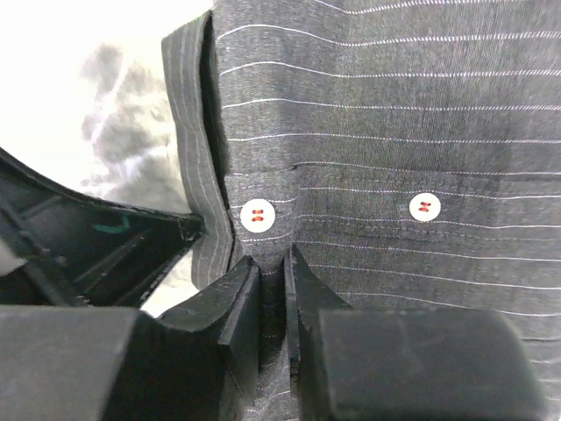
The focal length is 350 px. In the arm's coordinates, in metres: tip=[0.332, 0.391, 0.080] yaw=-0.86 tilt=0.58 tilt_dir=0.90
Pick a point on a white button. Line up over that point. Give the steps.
White button: at (257, 214)
Going straight down, the gripper lands at: (275, 251)
Offset right in the picture ≈ -0.004 m
Offset up in the picture ≈ 0.022 m
Picture right, in the arm's axes = (cos(yaw), sin(yaw)) = (cos(-0.86), sin(-0.86)) = (0.652, -0.758)
Picture up, in the arm's axes = (-sin(yaw), cos(yaw)) = (0.758, 0.652)
Move = offset right * picture right + offset up * picture up = -0.004 * (0.652, -0.758) + 0.022 * (0.758, 0.652) = (0.014, 0.017) m
New position = tip + move = (0.332, 0.391) + (0.014, 0.017) = (0.346, 0.408) m
Distance to move = sqrt(0.014^2 + 0.017^2) = 0.022 m
Lined up before moving (within 0.02 m)? 0.022 >= 0.02, so no
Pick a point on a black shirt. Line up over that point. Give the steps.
Black shirt: at (394, 105)
Going straight down, the gripper lands at: (275, 251)
Offset right in the picture ≈ 0.049 m
Offset up in the picture ≈ 0.060 m
Picture right, in the arm's axes = (cos(yaw), sin(yaw)) = (cos(-0.86), sin(-0.86)) = (0.652, -0.758)
Picture up, in the arm's axes = (-sin(yaw), cos(yaw)) = (0.758, 0.652)
Move = offset right * picture right + offset up * picture up = 0.049 * (0.652, -0.758) + 0.060 * (0.758, 0.652) = (0.077, 0.002) m
New position = tip + move = (0.332, 0.391) + (0.077, 0.002) = (0.409, 0.393) m
Distance to move = sqrt(0.077^2 + 0.002^2) = 0.077 m
Lined up before moving (within 0.02 m)? 0.077 >= 0.02, so no
